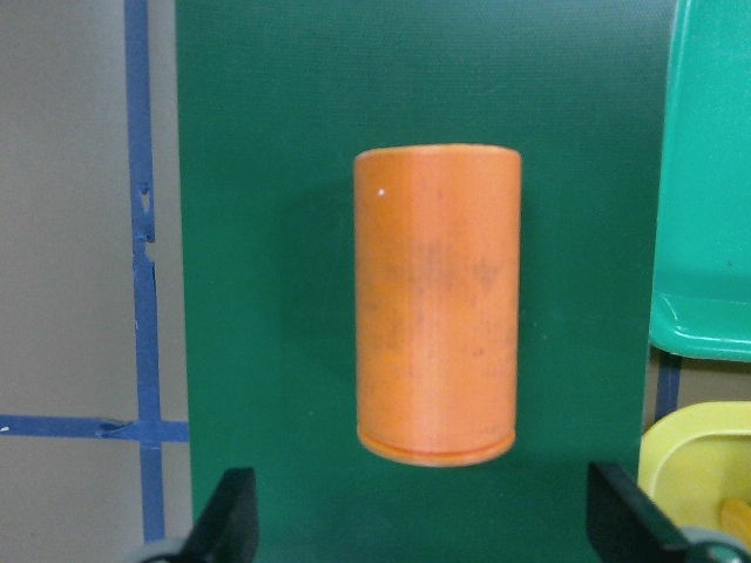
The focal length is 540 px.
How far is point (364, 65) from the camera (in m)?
0.164
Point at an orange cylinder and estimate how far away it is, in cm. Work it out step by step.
Position in the image: (437, 205)
Opposite edges: (437, 146), (437, 465)
Span in pixels = 465 - 146 = 319 px
True span ~ 8.0 cm
Depth = focal length * true span / span in pixels = 540 * 8.0 / 319 = 13.5 cm
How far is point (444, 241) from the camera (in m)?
0.132
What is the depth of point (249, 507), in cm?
13.7
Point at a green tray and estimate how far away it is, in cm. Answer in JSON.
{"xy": [702, 257], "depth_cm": 23.8}
